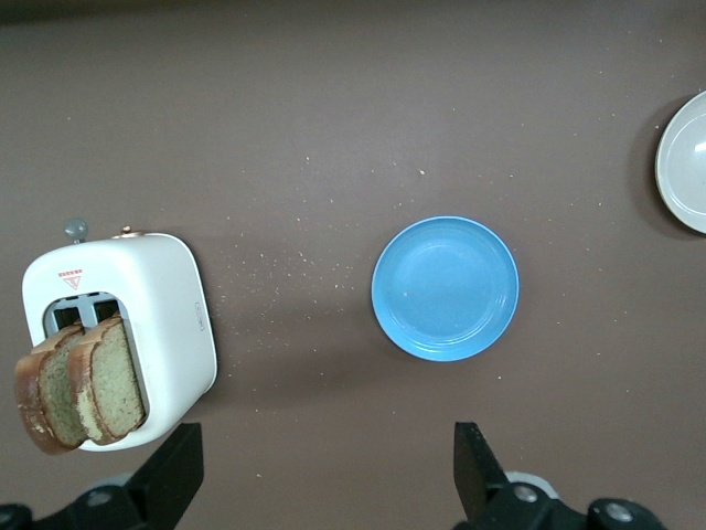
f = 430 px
As shown by the wrist cam, the gripper reaches the toaster in aim by moving up.
For the fingertips to be even with the slice at [104, 385], the arm must advance 21.7 cm.
The end effector reaches the blue plate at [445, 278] with its fingertips after moving 13.1 cm to the right, 1.2 cm up and 42.8 cm forward.
The approach depth from the fingertips to the toaster is about 27.6 cm.
